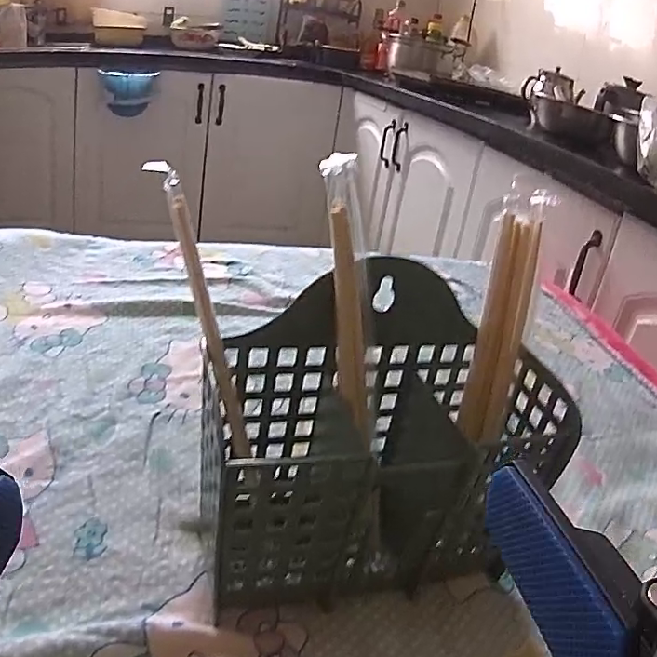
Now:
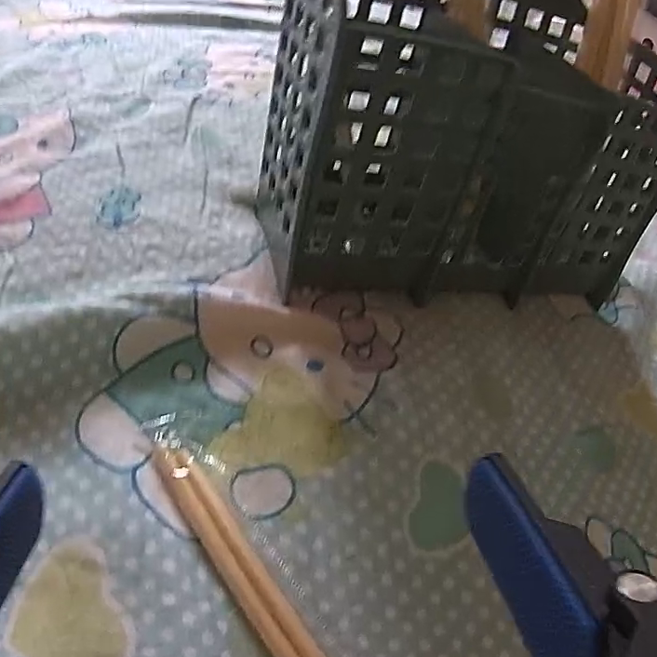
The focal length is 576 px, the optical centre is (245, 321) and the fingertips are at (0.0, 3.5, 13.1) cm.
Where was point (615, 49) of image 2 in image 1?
[504, 362]
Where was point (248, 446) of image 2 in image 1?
out of view
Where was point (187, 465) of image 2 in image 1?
out of view
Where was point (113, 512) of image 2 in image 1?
out of view
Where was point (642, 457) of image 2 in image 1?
out of view
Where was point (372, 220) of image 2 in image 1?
[276, 565]
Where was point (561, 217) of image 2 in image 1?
[444, 533]
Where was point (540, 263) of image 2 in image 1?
[432, 562]
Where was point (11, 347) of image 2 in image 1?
out of view
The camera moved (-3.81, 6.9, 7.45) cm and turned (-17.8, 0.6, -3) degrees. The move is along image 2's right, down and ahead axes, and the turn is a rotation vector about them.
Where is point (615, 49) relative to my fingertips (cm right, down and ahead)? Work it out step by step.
In image 1: (504, 362)
Lens distortion: too large to triangulate
Depth by eye ≈ 20.8 cm
Right of the camera ≈ 17.5 cm
Down from the camera ≈ -12.8 cm
Offset = (right, down, depth) − fingertips = (17.5, -12.8, 20.8) − (0.0, 3.5, 13.1) = (17.5, -16.3, 7.7) cm
Is that point where the fingertips would close? no
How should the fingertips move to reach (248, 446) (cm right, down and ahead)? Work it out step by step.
In image 1: out of view, so can't triangulate
Depth by eye ≈ 17.0 cm
Right of the camera = (x − centre x) × depth ÷ focal length = (248 − 245) × 17.0 ÷ 576 = 0.1 cm
Down from the camera = (y − centre y) × depth ÷ focal length = (446 − 321) × 17.0 ÷ 576 = 3.7 cm
Offset = (right, down, depth) − fingertips = (0.1, 3.7, 17.0) − (0.0, 3.5, 13.1) = (0.1, 0.2, 3.9) cm
Is that point where the fingertips would close? no
